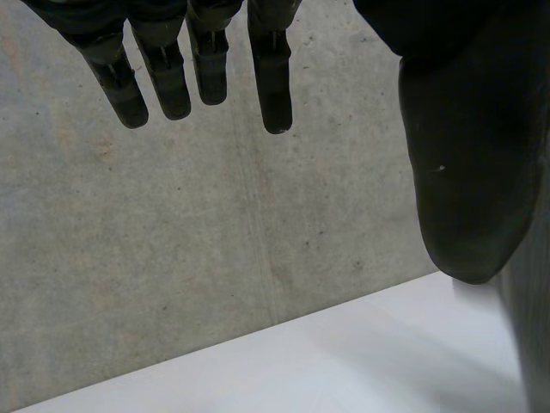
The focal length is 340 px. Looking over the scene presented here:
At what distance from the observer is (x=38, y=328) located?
0.58 m

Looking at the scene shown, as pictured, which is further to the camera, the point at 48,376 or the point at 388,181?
the point at 388,181

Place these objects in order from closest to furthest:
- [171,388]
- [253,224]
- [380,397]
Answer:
1. [380,397]
2. [171,388]
3. [253,224]

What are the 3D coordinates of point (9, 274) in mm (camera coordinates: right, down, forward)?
(-448, 108, 561)

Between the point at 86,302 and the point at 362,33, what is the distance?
77.8 cm

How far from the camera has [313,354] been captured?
1.911 ft

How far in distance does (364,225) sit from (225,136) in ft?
1.20

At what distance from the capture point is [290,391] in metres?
0.51

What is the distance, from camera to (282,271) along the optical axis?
711 mm

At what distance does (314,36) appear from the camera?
702 millimetres

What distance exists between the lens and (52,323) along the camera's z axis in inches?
23.01

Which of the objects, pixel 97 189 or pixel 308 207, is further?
pixel 308 207

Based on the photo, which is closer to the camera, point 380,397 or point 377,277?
point 380,397

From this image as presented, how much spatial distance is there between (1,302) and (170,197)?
32.5 centimetres

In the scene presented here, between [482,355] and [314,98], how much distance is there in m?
0.55

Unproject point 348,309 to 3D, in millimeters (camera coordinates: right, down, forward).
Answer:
(156, 215, 725)

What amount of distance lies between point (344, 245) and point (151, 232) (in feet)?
1.33

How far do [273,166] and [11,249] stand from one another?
483 millimetres

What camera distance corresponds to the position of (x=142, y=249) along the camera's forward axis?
0.62 metres

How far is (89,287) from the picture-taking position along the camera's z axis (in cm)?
59.9

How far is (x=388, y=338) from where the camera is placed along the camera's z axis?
58.9 centimetres

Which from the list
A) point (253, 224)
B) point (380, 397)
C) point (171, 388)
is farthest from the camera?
point (253, 224)

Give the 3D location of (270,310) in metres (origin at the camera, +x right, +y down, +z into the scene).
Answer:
(-0.012, 0.211, 0.708)
